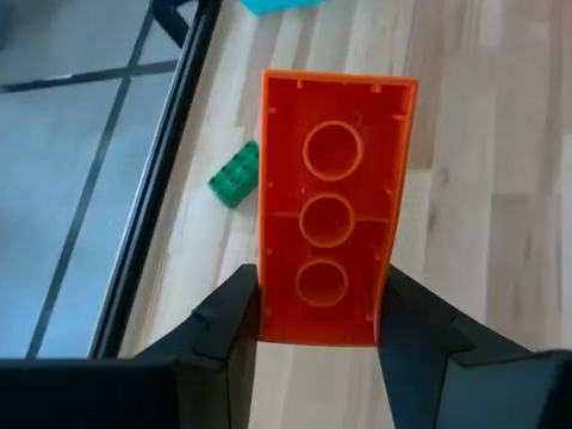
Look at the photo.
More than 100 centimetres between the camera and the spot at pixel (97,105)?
Yes
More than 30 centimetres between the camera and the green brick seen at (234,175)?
Yes
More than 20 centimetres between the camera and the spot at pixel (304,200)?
No
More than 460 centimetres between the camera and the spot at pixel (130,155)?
No
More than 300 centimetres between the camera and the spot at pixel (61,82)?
No
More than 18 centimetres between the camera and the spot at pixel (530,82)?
Yes
